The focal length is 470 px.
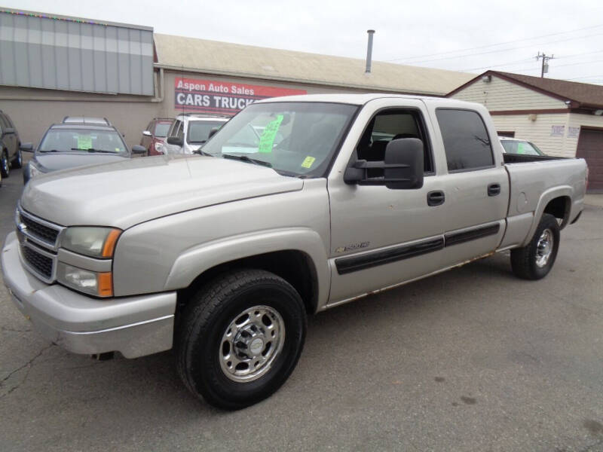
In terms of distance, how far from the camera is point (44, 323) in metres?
2.38

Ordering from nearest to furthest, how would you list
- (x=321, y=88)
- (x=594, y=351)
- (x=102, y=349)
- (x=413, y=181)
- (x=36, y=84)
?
1. (x=102, y=349)
2. (x=413, y=181)
3. (x=594, y=351)
4. (x=36, y=84)
5. (x=321, y=88)

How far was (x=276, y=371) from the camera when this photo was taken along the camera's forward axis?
297cm

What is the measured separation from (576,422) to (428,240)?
61.4 inches

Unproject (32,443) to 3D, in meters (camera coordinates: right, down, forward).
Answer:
(-1.42, 1.15, 2.47)

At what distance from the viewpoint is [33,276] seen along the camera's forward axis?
8.76 feet

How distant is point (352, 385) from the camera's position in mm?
3160

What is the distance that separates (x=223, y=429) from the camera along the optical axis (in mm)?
2654

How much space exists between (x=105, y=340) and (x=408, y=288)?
3510mm

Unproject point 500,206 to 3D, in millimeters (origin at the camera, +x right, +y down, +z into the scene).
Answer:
(1879, -189, 4426)

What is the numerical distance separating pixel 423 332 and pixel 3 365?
10.5 ft

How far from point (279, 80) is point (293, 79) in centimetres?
61

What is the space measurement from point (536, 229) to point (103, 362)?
443 centimetres

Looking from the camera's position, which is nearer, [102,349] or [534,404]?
[102,349]

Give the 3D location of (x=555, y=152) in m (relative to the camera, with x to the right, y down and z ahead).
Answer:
(8.64, -2.50, 15.89)

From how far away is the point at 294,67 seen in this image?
73.2 feet

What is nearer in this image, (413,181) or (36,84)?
(413,181)

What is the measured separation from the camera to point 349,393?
10.0 feet

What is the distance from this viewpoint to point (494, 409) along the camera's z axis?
2.95 m

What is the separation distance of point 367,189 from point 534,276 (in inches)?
125

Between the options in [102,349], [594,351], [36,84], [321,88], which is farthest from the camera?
[321,88]

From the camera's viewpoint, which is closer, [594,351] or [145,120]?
[594,351]

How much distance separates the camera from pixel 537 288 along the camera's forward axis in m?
5.29
